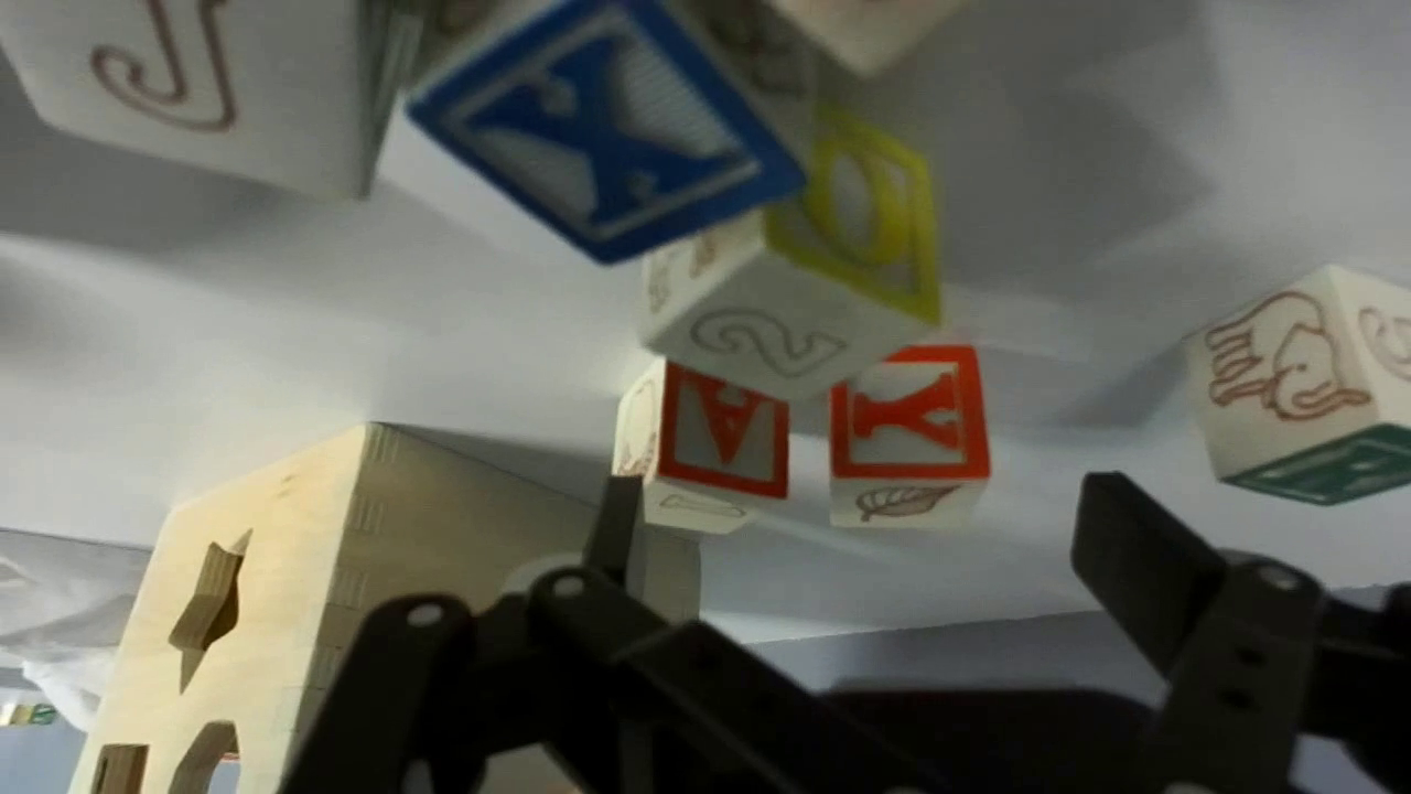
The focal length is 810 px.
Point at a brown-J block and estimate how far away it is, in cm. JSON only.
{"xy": [209, 88], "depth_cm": 7.4}
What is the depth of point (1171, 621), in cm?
12.8
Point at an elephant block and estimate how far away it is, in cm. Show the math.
Location: (1284, 365)
Endpoints: (1298, 281), (1298, 501)
Apparent size = 501 - 281 = 220 px
Real size: about 4.1 cm
Depth = focal length * real size / apparent size = 810 * 4.1 / 220 = 15.1 cm
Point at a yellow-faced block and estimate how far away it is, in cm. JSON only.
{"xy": [793, 293], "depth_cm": 10.0}
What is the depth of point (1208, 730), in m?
0.078
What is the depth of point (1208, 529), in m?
0.264
